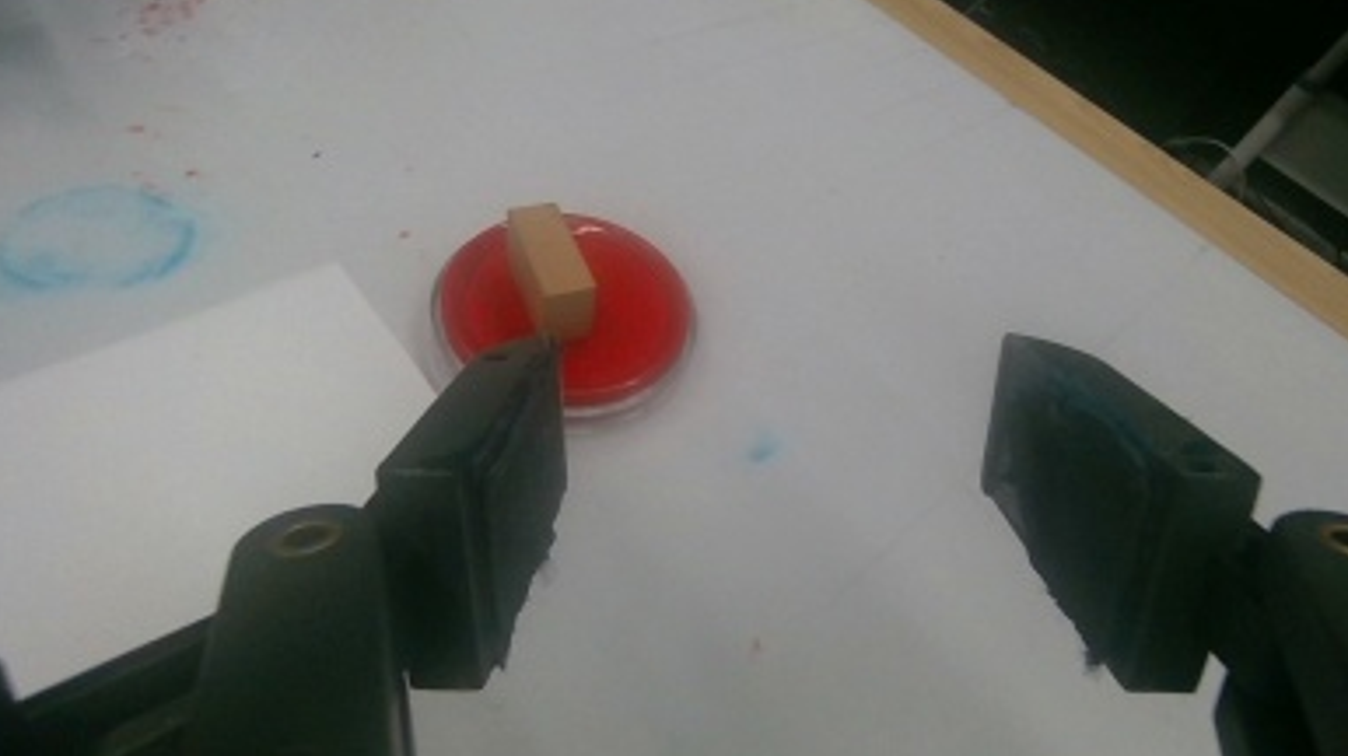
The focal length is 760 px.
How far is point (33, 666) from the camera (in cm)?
15.9
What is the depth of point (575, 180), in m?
0.291
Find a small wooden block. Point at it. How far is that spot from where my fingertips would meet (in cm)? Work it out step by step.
Where the fingertips would meet: at (776, 411), depth ≈ 11.2 cm
Small wooden block: at (551, 271), depth ≈ 21.0 cm
Forward = object depth - fingertip depth = 21.0 - 11.2 = 9.8 cm
Right of the fingertips ≈ -5.4 cm
Down from the fingertips ≈ -3.3 cm
Distance = √(forward² + right² + down²) = √(9.8² + (-5.4)² + (-3.3)²) = 11.7 cm
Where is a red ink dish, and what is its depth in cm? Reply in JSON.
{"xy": [621, 362], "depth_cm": 22.5}
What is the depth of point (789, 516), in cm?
22.2
